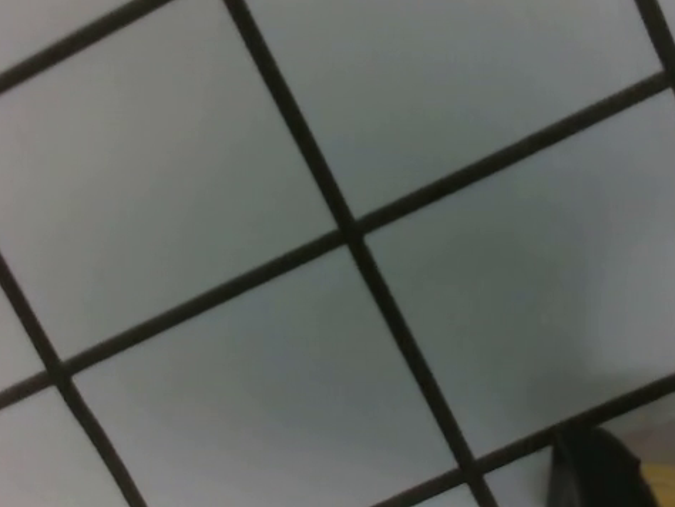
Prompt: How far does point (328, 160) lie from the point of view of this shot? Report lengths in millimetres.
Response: about 149 millimetres

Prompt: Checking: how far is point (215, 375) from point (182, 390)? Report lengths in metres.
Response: about 0.007 metres

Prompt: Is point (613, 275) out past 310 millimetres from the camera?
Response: no

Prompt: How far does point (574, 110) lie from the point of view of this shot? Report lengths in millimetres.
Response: about 144 millimetres

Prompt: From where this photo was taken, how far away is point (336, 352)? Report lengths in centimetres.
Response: about 15.4 centimetres

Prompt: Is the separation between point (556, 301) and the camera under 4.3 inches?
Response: no

